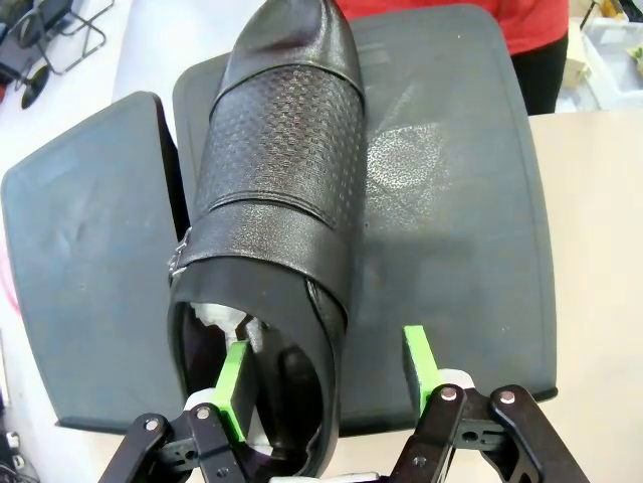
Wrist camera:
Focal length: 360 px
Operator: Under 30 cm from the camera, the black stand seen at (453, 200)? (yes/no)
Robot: Yes
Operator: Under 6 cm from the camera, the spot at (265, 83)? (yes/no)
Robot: No
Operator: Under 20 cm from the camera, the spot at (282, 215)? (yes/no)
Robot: Yes
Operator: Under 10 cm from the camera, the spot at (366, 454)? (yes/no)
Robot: No
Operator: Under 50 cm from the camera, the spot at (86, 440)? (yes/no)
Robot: Yes
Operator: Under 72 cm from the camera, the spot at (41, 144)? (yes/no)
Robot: No
